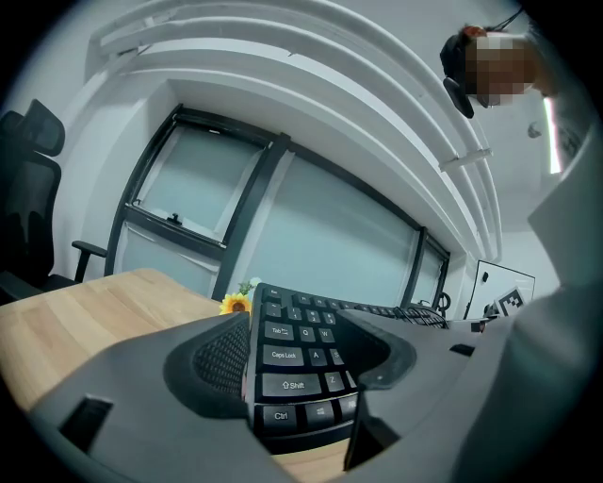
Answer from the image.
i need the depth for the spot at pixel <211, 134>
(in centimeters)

77.3 centimeters

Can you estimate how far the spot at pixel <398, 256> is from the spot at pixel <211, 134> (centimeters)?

188.2 centimeters

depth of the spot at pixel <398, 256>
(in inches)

48.0 inches

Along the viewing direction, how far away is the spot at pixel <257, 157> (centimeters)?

86.5 centimeters

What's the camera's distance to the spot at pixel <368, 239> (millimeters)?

1125 millimeters

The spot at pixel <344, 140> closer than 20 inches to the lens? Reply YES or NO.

NO

